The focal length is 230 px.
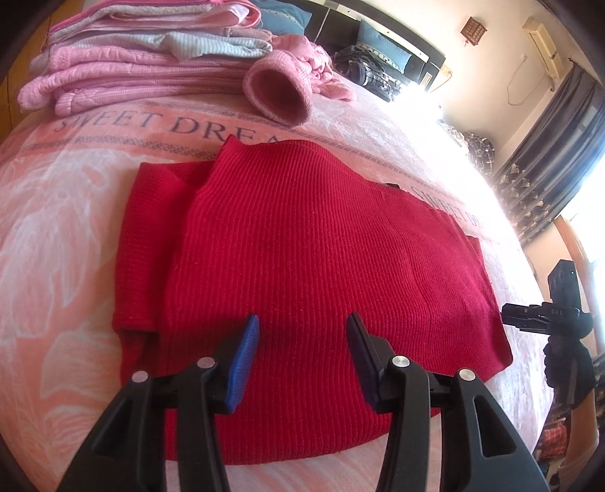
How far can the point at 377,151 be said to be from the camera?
15.34 inches

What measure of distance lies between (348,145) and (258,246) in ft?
0.918

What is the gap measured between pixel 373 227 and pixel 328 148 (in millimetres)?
166

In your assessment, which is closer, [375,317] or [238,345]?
[238,345]

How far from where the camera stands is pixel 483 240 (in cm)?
40.1

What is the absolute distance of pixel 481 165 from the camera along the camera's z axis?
168.8cm

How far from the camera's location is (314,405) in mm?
112

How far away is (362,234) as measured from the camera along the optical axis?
0.201 meters

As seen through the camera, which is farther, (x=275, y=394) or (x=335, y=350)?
(x=335, y=350)

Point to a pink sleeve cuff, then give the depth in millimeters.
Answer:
(280, 91), 270 millimeters

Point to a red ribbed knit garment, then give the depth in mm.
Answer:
(303, 235), 171 mm

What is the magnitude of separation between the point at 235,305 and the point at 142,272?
2.41 inches

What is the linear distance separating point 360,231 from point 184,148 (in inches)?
7.92

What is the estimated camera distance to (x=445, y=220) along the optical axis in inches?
12.30

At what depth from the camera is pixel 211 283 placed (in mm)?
126

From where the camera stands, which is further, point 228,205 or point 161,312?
point 228,205

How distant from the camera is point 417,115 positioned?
3.438ft

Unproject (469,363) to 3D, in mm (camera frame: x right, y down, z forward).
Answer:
(174, 110, 175)

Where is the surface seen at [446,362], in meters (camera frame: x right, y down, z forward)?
(0.131, 0.095, 0.165)
